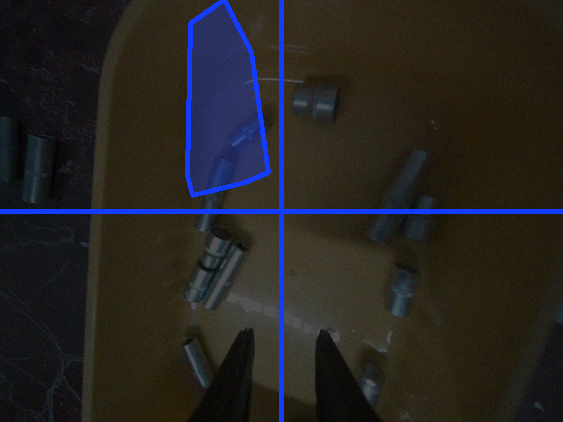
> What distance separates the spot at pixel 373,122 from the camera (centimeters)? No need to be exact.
13
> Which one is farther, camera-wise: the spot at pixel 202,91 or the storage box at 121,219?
spot at pixel 202,91
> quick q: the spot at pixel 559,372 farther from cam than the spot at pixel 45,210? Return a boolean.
False
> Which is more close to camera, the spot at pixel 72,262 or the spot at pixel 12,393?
spot at pixel 72,262
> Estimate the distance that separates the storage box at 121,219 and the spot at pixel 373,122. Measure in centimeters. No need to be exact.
14
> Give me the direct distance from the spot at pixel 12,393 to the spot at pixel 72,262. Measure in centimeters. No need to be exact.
16
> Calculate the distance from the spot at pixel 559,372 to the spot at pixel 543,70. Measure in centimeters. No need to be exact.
16
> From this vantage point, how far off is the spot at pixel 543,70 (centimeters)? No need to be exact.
6
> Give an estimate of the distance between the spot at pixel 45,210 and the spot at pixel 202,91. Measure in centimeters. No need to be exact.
17
